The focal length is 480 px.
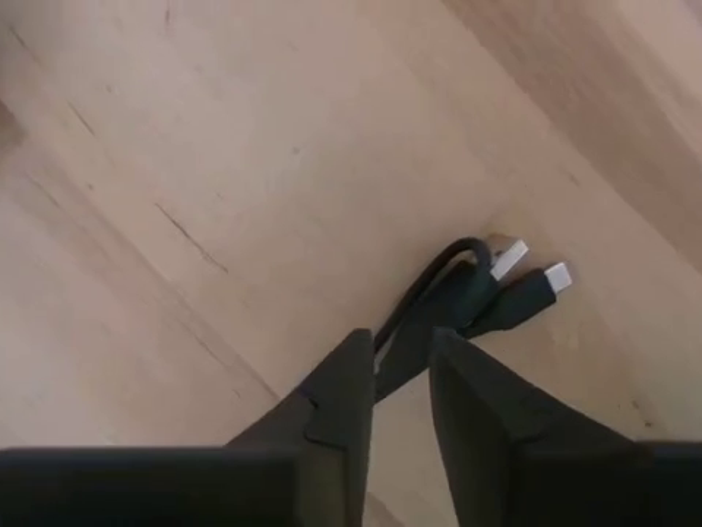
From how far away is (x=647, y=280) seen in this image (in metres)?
0.139

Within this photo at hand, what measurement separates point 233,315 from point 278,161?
0.156ft

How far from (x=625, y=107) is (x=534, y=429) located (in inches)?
4.30

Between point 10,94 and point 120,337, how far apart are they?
0.248 ft

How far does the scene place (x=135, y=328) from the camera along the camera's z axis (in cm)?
14.5

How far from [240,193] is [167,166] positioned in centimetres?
2.2

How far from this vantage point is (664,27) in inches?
5.04

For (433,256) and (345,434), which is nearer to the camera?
(345,434)

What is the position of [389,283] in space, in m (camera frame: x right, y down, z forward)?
(0.012, 0.006, 0.141)

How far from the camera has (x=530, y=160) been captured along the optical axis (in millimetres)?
135

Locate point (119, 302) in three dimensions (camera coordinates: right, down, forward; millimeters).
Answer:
(-70, 12, 144)

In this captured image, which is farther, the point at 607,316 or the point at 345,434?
the point at 607,316

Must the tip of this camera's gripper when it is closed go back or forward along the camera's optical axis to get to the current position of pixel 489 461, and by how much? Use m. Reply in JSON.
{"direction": "back", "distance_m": 0.037}

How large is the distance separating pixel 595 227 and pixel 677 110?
3.9cm

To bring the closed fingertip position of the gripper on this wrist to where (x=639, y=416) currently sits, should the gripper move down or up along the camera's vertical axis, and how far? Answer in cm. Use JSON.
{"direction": "down", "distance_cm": 2.9}

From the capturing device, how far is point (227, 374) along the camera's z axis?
0.147 meters

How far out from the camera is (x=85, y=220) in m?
0.140

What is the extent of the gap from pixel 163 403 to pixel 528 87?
0.143 meters

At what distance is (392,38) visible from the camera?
13.0 cm

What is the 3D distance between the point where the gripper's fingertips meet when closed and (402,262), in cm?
3.7

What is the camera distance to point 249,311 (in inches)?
5.64

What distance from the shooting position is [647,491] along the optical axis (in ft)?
0.129

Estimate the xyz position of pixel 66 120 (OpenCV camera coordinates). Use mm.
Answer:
(-81, -41, 136)

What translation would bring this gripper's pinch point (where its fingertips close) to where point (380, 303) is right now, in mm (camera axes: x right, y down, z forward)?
(-3, -7, 33)
